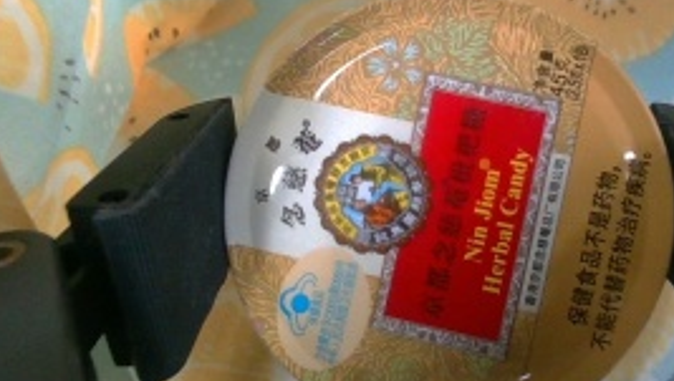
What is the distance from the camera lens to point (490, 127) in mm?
76

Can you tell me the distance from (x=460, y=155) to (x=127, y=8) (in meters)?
0.101

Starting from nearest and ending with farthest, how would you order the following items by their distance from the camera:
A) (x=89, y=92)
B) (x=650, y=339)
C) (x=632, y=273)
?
(x=632, y=273), (x=650, y=339), (x=89, y=92)

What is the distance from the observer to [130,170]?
0.077 meters

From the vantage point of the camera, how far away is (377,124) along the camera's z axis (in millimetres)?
79

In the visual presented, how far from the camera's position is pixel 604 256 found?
0.072 meters

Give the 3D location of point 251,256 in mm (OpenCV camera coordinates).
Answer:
(-12, 10, 82)

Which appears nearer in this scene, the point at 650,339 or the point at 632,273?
the point at 632,273

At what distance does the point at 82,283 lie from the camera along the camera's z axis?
7.0cm

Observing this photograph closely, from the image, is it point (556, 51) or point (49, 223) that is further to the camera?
point (49, 223)

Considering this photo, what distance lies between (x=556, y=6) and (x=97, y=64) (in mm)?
112

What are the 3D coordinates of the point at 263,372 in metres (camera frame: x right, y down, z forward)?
(-0.015, 0.037, 0.114)

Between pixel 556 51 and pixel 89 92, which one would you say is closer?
pixel 556 51

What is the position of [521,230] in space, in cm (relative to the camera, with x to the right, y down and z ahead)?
(2.6, 0.6, 7.4)

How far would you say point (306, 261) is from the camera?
0.080m

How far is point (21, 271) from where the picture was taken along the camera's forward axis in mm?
68

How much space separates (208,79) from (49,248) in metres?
0.070

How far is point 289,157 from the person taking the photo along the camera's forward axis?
8.1 cm

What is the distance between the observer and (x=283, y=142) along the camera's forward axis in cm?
8.1

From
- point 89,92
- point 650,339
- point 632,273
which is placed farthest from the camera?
point 89,92

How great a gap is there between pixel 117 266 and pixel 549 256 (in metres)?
0.056
